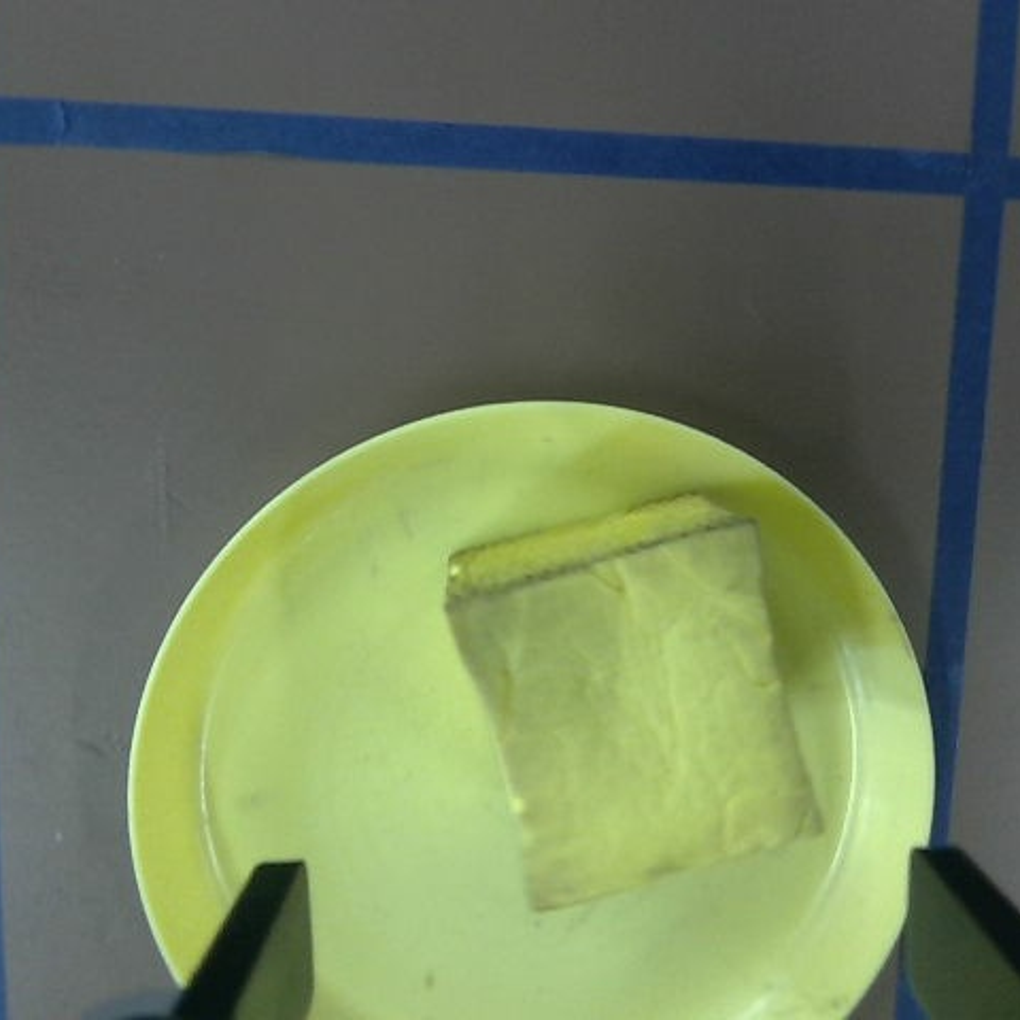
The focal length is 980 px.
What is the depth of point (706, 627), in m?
0.204
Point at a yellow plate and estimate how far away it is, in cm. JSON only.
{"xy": [290, 702], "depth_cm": 23.3}
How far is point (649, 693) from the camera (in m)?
0.203
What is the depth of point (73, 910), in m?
0.240
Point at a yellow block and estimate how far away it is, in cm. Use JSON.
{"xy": [630, 723], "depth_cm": 20.3}
